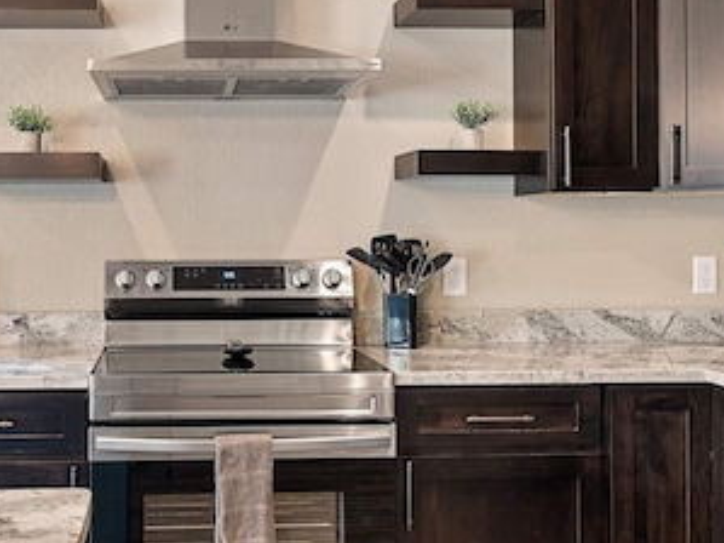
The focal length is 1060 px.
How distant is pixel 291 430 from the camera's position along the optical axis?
101 inches

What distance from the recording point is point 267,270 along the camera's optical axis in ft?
10.5

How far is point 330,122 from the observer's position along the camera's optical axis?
10.7 ft

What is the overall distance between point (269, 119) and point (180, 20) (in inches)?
16.2

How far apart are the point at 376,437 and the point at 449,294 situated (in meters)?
0.84

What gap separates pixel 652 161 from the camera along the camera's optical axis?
3.04 m

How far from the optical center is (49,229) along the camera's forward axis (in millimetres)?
3146

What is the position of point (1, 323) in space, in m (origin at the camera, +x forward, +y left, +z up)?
(3.11, 1.09, -0.16)

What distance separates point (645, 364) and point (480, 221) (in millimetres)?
746

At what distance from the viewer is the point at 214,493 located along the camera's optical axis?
2.53 m

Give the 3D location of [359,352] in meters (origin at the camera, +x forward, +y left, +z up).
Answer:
(3.09, 0.01, -0.23)

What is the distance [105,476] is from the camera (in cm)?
250

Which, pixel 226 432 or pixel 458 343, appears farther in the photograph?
pixel 458 343

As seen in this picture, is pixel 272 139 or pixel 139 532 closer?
pixel 139 532

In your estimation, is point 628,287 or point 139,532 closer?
point 139,532

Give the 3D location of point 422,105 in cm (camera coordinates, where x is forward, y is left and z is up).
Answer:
(333, -18, 52)

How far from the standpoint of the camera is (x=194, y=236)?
3.21 m

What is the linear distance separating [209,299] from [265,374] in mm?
635

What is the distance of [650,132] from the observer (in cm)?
303

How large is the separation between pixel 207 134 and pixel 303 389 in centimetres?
100

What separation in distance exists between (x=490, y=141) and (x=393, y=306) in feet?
2.00
